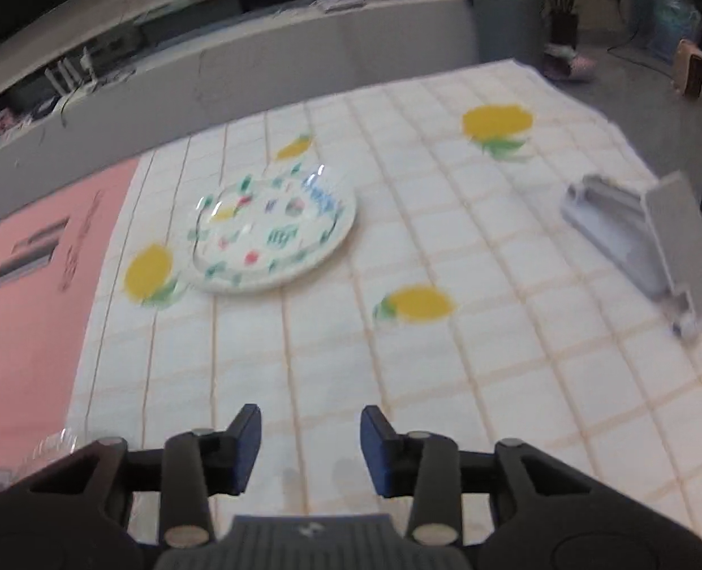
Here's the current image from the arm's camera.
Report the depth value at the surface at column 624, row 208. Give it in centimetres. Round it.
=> 26 centimetres
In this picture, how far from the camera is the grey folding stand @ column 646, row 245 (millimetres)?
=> 253 millimetres
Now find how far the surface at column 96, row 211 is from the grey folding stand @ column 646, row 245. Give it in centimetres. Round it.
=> 53 centimetres
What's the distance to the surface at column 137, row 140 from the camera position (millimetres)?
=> 1388 millimetres
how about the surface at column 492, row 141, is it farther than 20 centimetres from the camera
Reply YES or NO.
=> YES
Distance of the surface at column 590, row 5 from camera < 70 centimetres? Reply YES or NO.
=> NO
